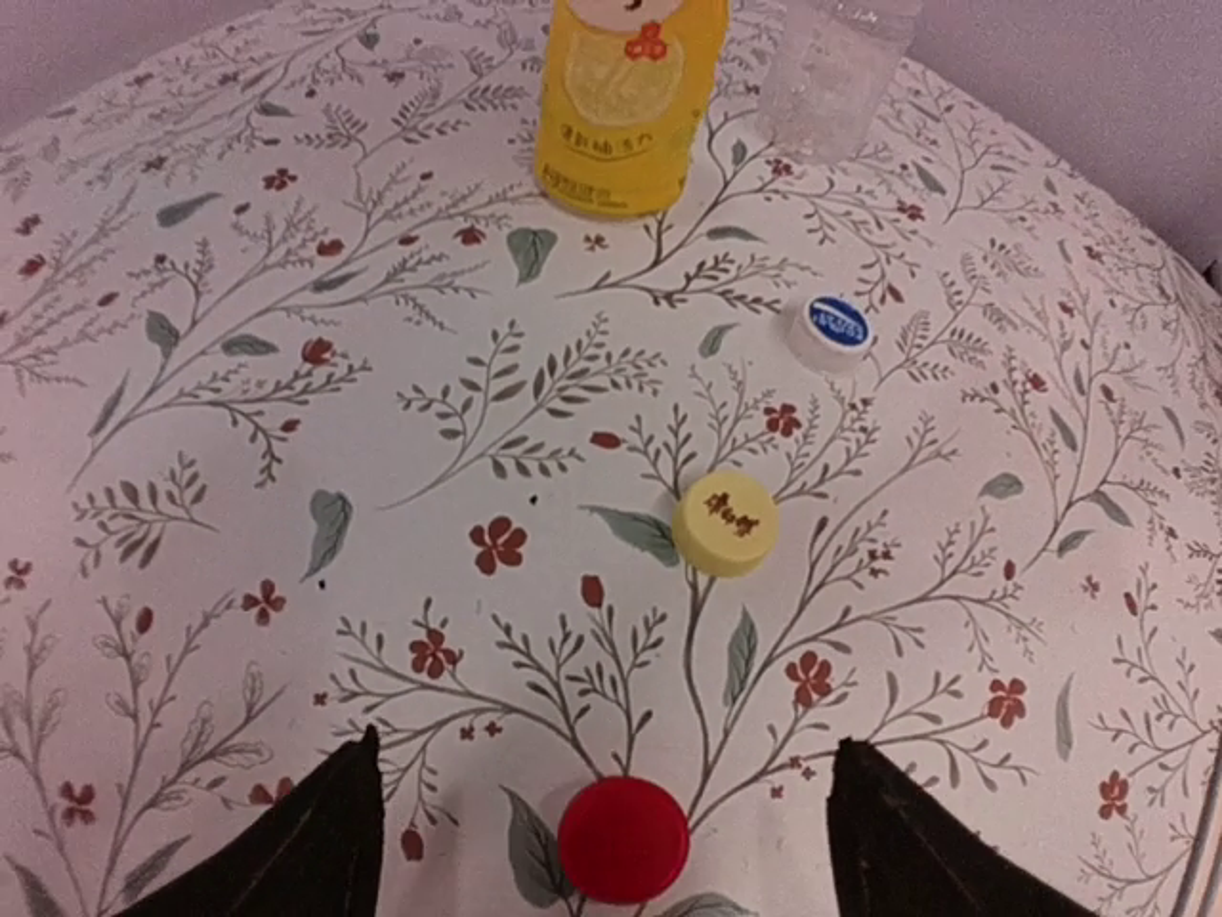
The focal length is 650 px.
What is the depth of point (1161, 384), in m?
0.276
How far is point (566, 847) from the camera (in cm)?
13.4
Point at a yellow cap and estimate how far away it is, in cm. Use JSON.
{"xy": [728, 520], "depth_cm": 18.1}
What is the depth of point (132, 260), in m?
0.216
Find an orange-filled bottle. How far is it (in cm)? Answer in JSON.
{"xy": [631, 71], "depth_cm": 20.0}
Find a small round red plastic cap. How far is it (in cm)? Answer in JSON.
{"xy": [625, 839], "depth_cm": 13.6}
